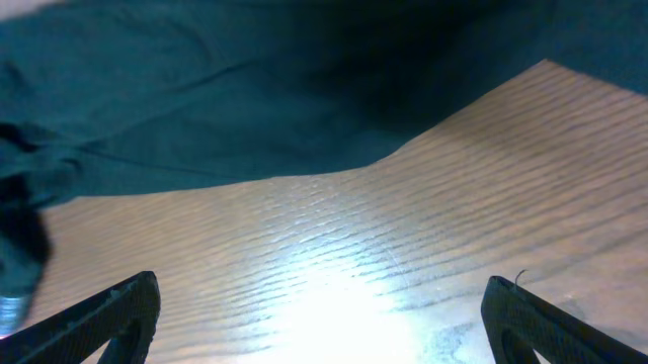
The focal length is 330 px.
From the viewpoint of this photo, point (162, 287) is 24 centimeters away.
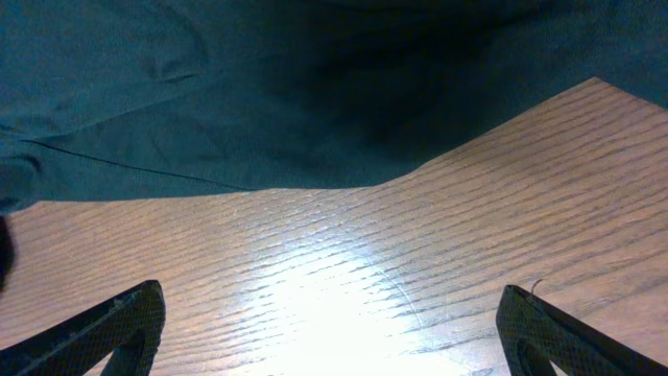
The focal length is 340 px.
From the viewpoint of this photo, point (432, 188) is 18 centimeters away.
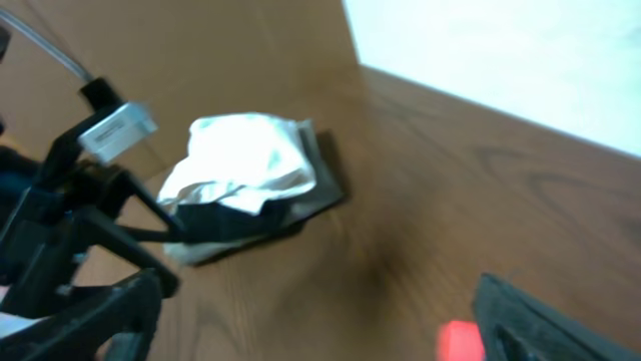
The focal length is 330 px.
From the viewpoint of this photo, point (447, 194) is 45 centimeters away.
